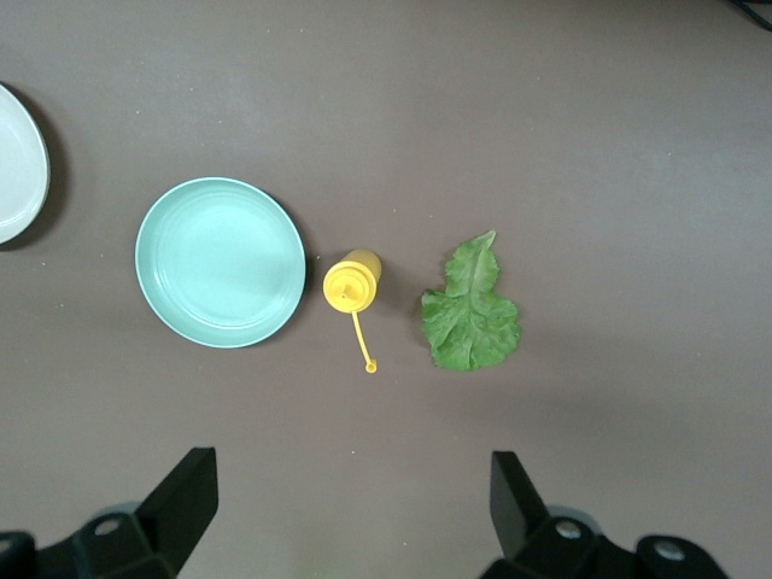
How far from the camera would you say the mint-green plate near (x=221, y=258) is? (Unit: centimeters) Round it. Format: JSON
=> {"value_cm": 55}
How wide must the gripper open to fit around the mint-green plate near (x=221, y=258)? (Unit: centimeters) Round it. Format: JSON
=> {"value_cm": 20}
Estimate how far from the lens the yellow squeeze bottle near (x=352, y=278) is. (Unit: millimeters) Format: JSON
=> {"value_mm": 406}
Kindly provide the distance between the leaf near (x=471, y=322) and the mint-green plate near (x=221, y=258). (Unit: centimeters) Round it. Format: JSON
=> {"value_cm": 31}
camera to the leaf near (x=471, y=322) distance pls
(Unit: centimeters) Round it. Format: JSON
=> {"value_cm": 56}
